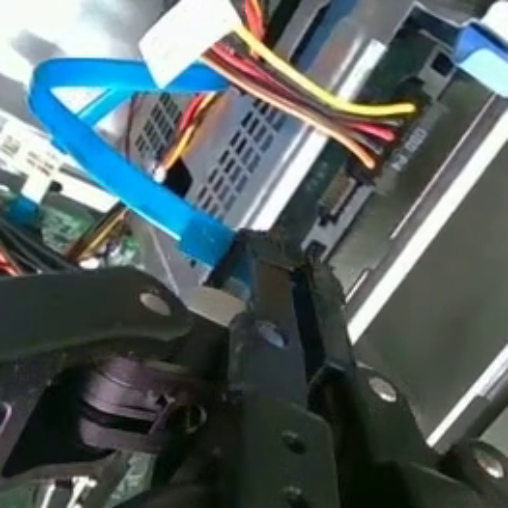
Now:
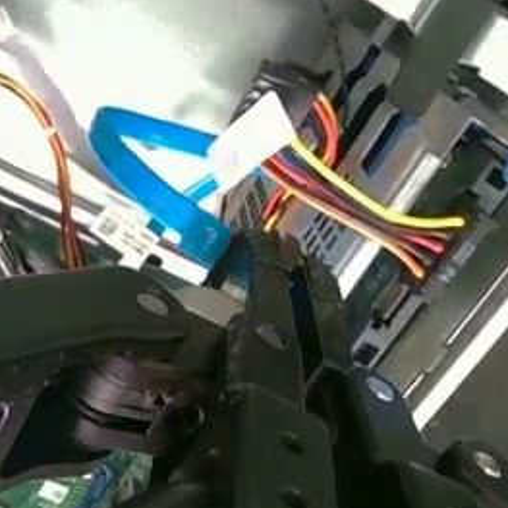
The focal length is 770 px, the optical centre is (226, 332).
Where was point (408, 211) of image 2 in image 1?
[355, 99]
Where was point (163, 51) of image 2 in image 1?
out of view
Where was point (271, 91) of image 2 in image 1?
out of view
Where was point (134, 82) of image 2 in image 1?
out of view
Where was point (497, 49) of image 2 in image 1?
out of view
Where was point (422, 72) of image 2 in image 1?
out of view
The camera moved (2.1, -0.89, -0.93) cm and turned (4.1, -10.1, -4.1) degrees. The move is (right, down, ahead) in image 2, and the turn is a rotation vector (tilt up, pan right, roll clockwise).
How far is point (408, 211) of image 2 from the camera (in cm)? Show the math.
Same point in image 1: (355, 99)
Lens distortion: small
Without the rotation = (355, 99) rotated by (-4.1, 10.1, 4.1) degrees = (512, 163)
Shift in x = 512 - 408 = 104 px
Pixels from centre = 512 - 226 = 286 px
Depth = (focal length * move right - pixels from centre * move ahead) / shift = (770 * 2.1 - 286 * (-0.93)) / 104 = (1617 - (-265.98)) / 104 = 1882.98 / 104 = 18.1 cm
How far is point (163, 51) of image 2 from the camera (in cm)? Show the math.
Same point in image 1: out of view, so can't triangulate
Estimated depth: about 30.2 cm
